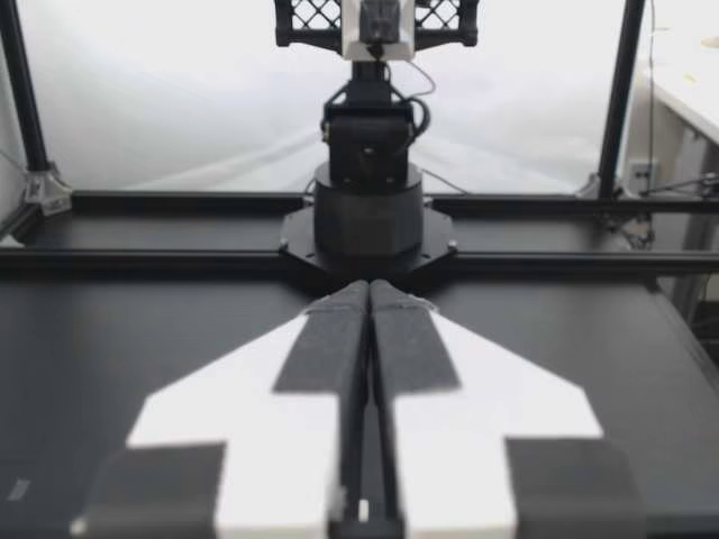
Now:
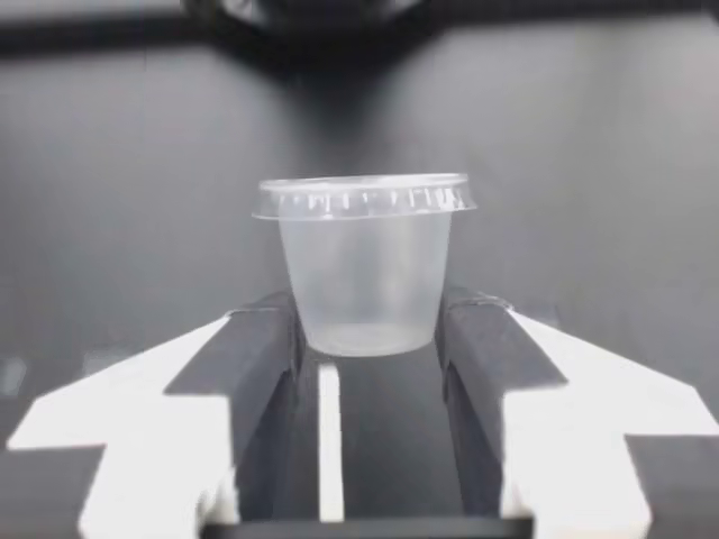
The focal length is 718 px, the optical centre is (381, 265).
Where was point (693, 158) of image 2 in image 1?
[621, 379]
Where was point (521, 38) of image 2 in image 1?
[507, 288]
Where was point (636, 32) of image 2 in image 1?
[589, 289]
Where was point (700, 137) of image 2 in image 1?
[627, 365]
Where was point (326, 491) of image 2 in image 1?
out of view
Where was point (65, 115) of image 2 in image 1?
[180, 317]
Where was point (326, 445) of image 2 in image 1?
out of view
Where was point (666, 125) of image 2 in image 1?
[605, 355]
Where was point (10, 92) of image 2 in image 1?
[140, 299]
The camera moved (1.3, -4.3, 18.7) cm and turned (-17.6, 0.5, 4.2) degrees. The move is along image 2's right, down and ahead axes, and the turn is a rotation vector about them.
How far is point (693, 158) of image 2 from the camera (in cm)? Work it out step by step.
Match in image 1: (621, 379)
Lens distortion: small
Without the rotation = (621, 379) rotated by (17.6, -0.5, -4.2) degrees = (614, 139)
Shift in x = 614 - 693 = -79 px
Pixels from centre = 614 - 381 = 233 px
Depth = (focal length * move right - pixels from centre * move ahead) / shift = (718 * 1.3 - 233 * 18.7) / (-79) = (933.4 - 4357.1) / (-79) = -3423.7 / (-79) = 43.3 cm
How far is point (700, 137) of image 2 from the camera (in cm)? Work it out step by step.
Match in image 1: (627, 365)
Lens distortion: small
Without the rotation = (627, 365) rotated by (17.6, -0.5, -4.2) degrees = (621, 125)
Shift in x = 621 - 700 = -79 px
Pixels from centre = 621 - 381 = 240 px
Depth = (focal length * move right - pixels from centre * move ahead) / shift = (718 * 1.3 - 240 * 18.7) / (-79) = (933.4 - 4488) / (-79) = -3554.6 / (-79) = 45.0 cm
